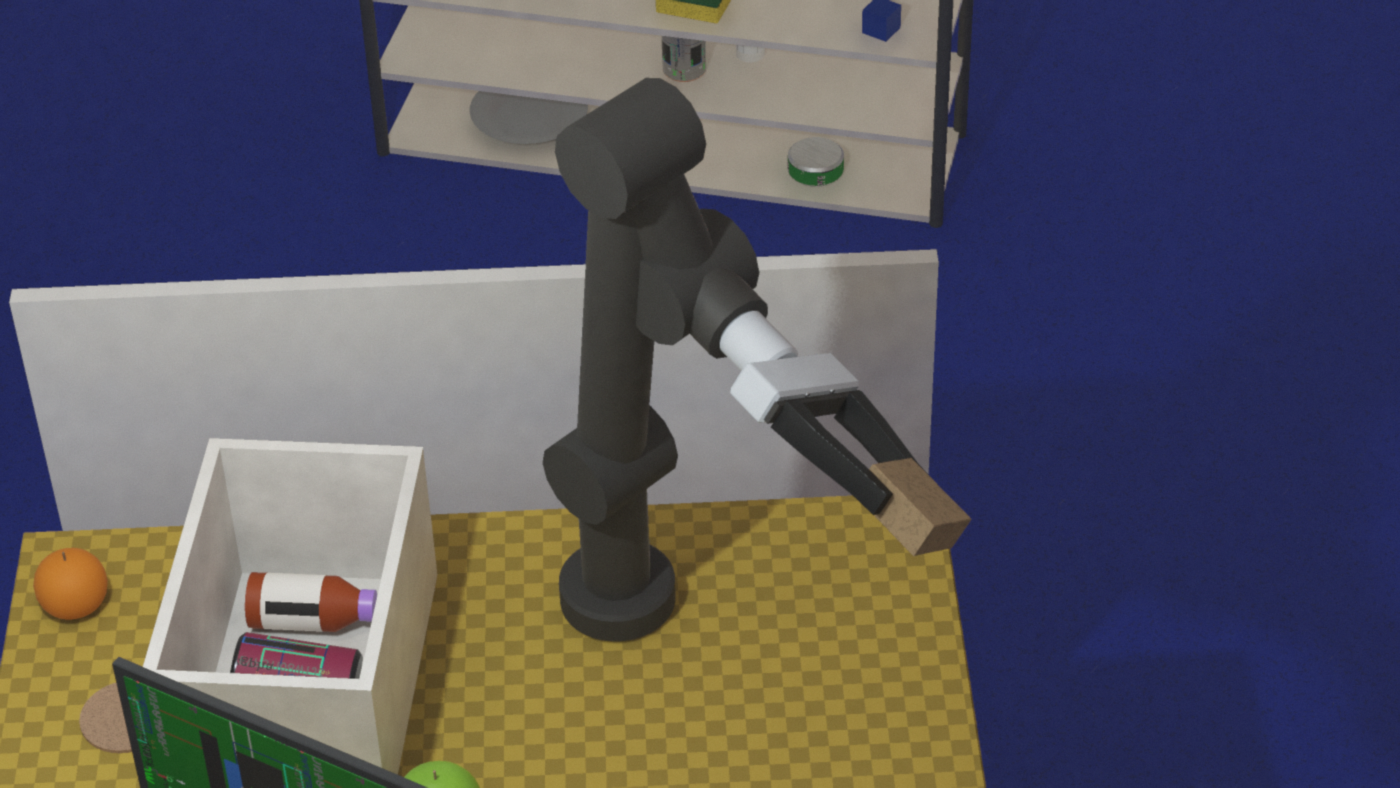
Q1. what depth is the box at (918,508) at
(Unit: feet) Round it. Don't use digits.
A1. Eight feet

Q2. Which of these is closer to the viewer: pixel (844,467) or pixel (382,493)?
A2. Pixel (844,467)

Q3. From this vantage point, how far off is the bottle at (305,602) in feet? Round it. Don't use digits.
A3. Nine feet

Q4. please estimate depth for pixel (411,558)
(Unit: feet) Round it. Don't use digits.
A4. Nine feet

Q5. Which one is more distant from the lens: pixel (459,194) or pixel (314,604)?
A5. Pixel (459,194)

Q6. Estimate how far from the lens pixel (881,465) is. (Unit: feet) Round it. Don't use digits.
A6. Eight feet

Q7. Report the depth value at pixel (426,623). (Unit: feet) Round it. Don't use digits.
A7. Nine feet

